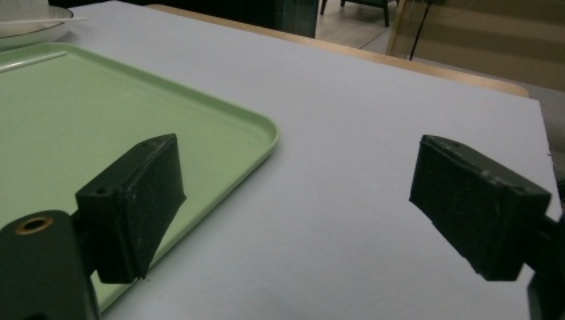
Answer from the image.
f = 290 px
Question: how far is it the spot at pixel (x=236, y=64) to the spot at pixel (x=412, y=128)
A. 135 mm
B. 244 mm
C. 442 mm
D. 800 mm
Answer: B. 244 mm

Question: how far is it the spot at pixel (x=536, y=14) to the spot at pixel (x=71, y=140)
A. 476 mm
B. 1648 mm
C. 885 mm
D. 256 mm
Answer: B. 1648 mm

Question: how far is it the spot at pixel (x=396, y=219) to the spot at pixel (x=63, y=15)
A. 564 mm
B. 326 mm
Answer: A. 564 mm

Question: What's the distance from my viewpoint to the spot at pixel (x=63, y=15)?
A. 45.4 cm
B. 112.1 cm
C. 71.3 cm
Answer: A. 45.4 cm

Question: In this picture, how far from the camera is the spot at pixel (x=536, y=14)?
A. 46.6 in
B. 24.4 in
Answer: A. 46.6 in

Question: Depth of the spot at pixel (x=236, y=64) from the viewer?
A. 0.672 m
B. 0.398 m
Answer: B. 0.398 m

